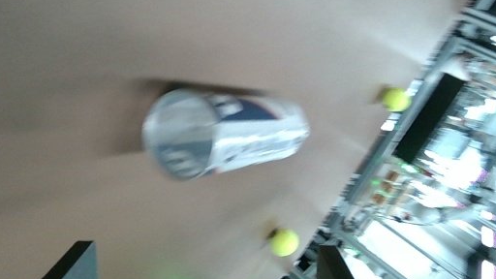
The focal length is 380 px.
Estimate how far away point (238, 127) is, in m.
0.319
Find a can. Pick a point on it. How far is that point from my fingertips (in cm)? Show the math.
Where the fingertips would meet: pixel (207, 265), depth ≈ 16.4 cm
Can: pixel (223, 133), depth ≈ 30.1 cm
Forward = object depth − fingertip depth = 30.1 − 16.4 = 13.7 cm
Right of the fingertips ≈ 0.4 cm
Down from the fingertips ≈ -5.4 cm
Distance = √(forward² + right² + down²) = √(13.7² + 0.4² + (-5.4)²) = 14.7 cm
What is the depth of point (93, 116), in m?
0.277
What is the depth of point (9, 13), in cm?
19.3
